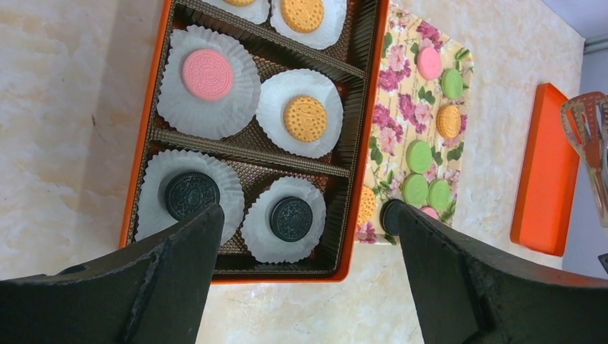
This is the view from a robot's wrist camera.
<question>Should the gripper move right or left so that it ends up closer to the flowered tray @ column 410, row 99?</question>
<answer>right</answer>
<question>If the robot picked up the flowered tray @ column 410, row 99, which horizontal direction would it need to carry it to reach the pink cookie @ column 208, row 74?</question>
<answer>left</answer>
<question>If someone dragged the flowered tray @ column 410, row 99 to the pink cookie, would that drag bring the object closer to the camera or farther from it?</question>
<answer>closer</answer>
